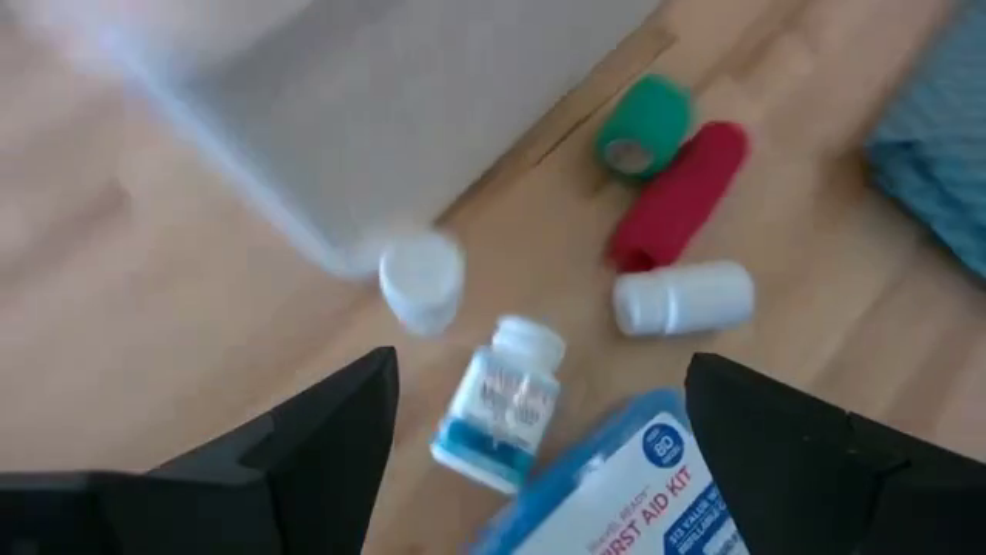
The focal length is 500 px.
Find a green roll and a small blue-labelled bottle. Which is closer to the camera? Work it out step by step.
Green roll: pixel (646, 127), depth ~ 30.2 cm
Small blue-labelled bottle: pixel (501, 404), depth ~ 25.0 cm
Depths: 25.0 < 30.2
Answer: small blue-labelled bottle
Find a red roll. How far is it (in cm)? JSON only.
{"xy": [678, 191], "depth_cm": 30.4}
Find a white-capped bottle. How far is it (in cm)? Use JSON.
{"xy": [419, 281], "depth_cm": 23.4}
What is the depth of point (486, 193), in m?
0.32
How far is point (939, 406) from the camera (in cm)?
31.2
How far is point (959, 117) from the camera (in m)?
0.32
